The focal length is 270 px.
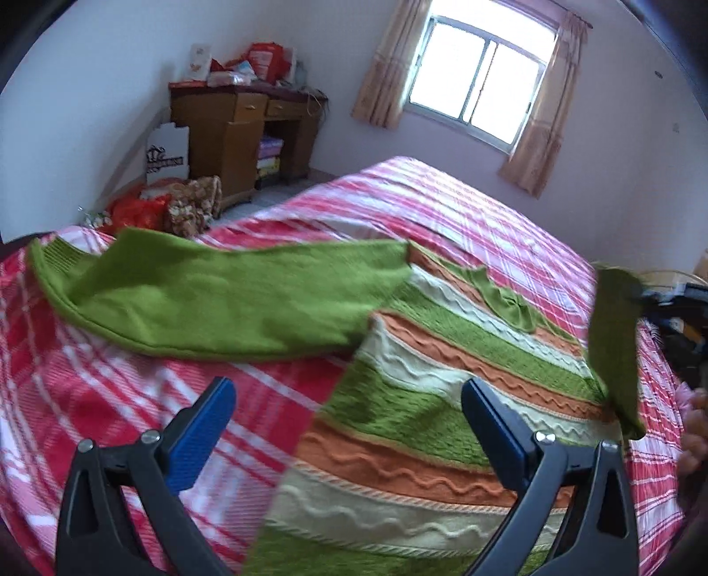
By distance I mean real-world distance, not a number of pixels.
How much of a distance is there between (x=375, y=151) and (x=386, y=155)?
0.298 ft

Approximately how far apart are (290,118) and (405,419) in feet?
6.474

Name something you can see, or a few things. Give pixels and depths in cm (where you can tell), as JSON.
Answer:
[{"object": "red plaid bed", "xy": [111, 377]}, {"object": "wooden desk", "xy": [239, 133], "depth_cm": 118.9}, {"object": "small knitted sweater", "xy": [443, 377], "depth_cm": 20.2}, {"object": "curtained window", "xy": [482, 75]}]

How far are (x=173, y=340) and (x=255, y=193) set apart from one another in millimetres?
1811

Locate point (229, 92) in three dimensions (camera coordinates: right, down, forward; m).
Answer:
(-0.584, -1.050, 0.970)

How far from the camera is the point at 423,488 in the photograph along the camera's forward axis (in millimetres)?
139

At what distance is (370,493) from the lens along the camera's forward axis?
130 millimetres

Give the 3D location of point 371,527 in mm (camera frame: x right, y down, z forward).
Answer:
(15, 131, 117)

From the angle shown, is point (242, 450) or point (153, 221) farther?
point (153, 221)

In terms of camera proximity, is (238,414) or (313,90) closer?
(238,414)

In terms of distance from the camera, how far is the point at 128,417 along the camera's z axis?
10.9cm

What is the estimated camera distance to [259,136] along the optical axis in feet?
4.431

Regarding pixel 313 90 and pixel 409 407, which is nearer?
pixel 409 407

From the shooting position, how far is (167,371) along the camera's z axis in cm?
14.5

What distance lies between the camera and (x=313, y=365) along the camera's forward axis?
0.191 metres

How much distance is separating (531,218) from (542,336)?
2.032 metres

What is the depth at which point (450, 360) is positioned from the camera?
0.749ft

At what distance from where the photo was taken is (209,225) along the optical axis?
4.264 ft
